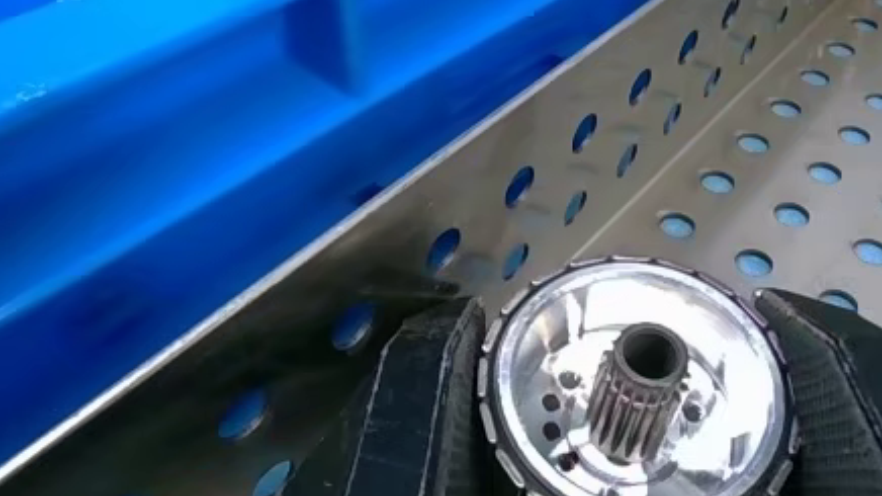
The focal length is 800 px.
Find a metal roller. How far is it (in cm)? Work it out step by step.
Position in the image: (630, 420)
Edge pixels: (486, 437), (793, 418)
Apparent size = sqrt((793 - 486)^2 + (437 - 418)^2) = 308 px
True size ≈ 3.3 cm
Depth = focal length * true size / apparent size = 800 * 3.3 / 308 = 8.6 cm
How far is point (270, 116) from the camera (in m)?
0.097
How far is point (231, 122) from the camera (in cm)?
9.4
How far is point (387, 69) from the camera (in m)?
0.105
